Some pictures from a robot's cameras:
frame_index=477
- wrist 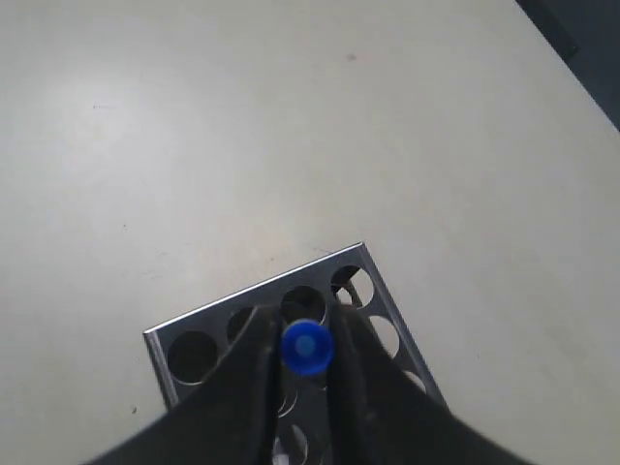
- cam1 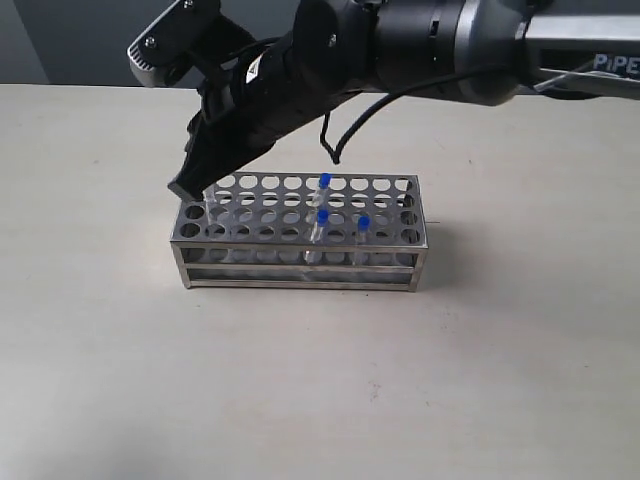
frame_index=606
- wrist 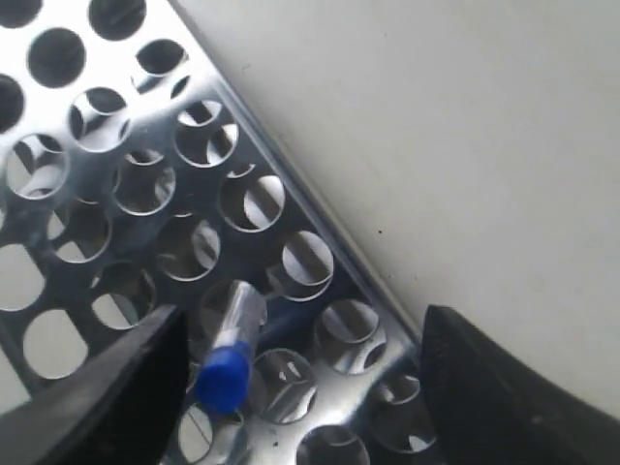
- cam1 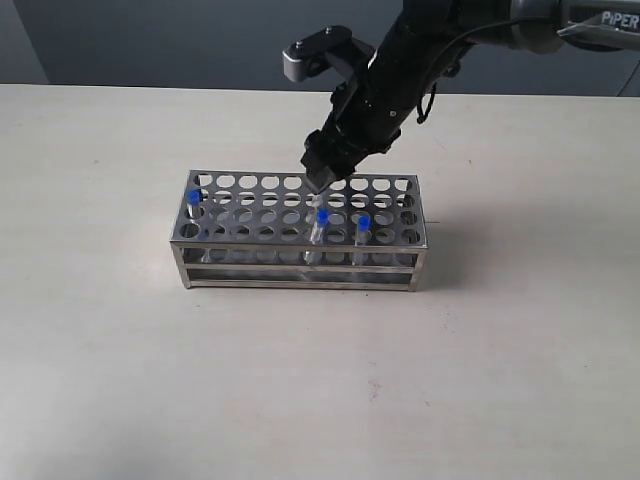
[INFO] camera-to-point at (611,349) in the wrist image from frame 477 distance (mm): 336
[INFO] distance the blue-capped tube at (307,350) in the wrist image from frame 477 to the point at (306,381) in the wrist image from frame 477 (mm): 106
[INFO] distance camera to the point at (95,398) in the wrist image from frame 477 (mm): 267
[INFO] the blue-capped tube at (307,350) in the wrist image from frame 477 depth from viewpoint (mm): 112
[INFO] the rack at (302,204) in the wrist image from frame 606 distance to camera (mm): 148
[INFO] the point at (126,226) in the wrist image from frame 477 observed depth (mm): 312
